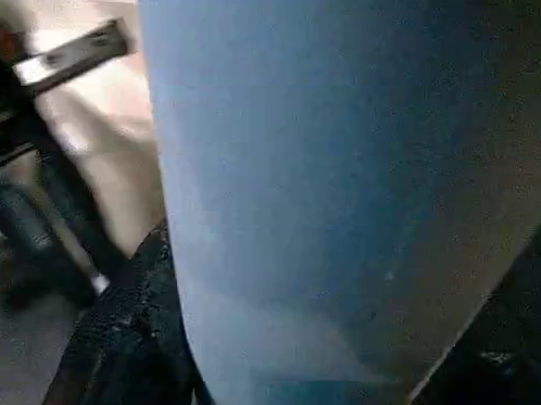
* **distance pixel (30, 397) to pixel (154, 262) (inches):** 5.0
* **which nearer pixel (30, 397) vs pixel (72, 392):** pixel (72, 392)
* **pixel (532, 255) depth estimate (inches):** 9.1
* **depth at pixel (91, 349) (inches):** 2.5
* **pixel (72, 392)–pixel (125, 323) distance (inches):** 0.5
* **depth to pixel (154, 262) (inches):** 3.1
